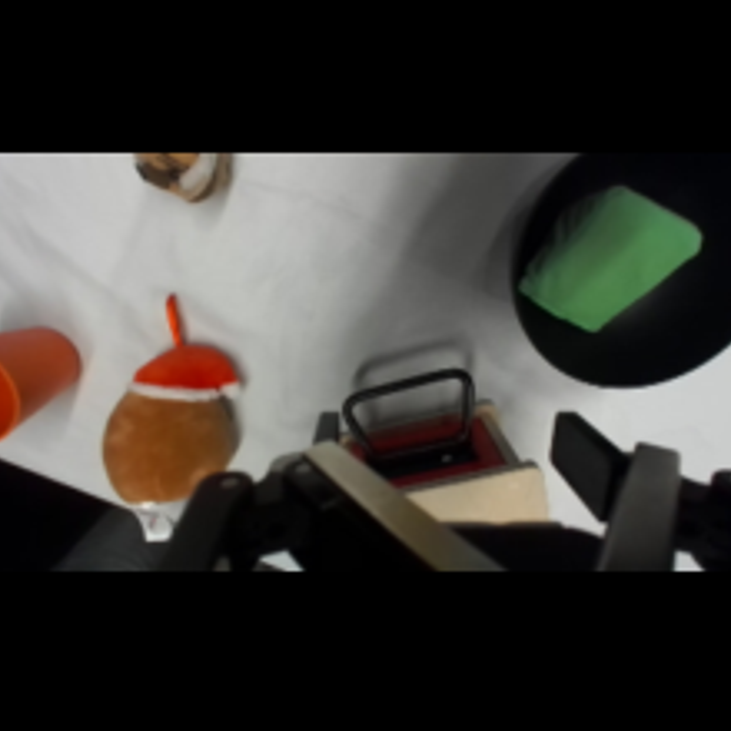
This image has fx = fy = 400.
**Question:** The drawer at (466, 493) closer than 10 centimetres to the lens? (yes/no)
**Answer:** No

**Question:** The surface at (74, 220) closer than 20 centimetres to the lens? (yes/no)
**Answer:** No

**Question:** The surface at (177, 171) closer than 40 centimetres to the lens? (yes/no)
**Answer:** Yes

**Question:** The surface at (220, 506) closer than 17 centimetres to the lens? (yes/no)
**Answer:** Yes

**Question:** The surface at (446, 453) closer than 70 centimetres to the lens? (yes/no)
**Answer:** Yes

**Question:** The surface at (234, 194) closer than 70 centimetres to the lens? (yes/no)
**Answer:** Yes

